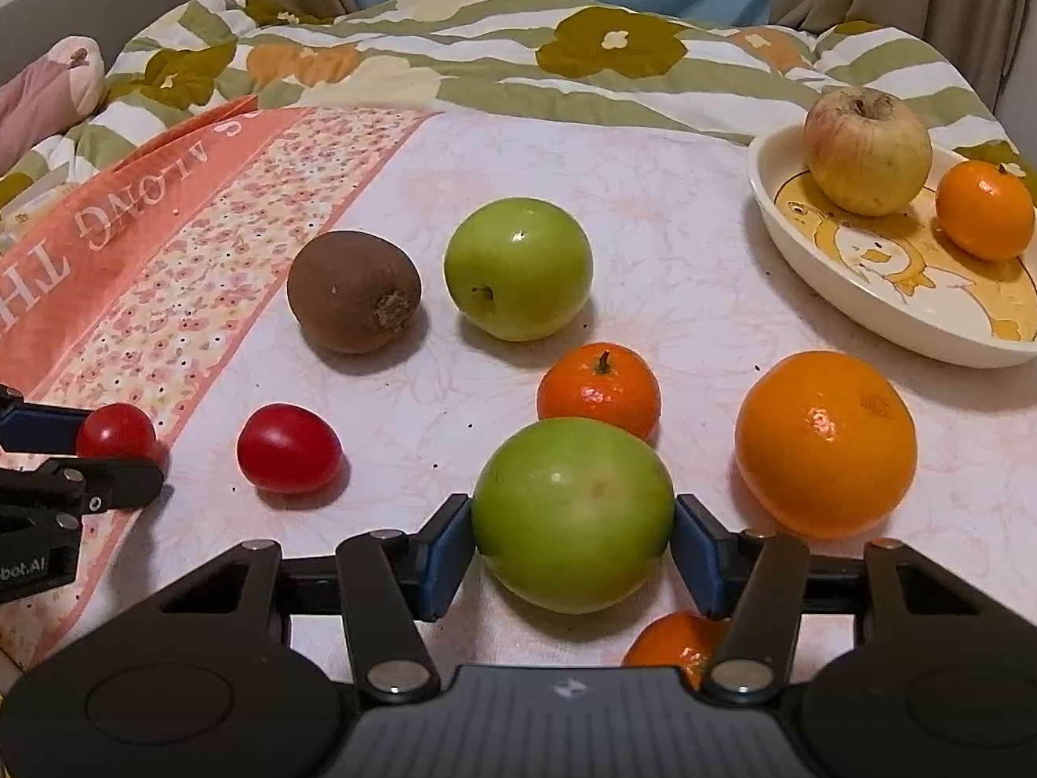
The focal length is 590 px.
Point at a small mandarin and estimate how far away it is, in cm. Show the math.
Position in the image: (599, 390)
Edge pixels: (544, 374), (660, 399)
Span in pixels = sqrt((660 - 544)^2 + (399 - 374)^2) = 119 px
True span ≈ 3.8 cm
Depth = focal length * true span / span in pixels = 590 * 3.8 / 119 = 18.8 cm
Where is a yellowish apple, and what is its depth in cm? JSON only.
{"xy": [867, 150], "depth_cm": 24.6}
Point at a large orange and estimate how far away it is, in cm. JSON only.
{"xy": [827, 443], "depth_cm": 15.1}
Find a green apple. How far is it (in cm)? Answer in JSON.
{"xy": [572, 510], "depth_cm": 12.0}
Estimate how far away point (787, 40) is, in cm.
102.0
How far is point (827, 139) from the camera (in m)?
0.260
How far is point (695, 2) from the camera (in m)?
1.266
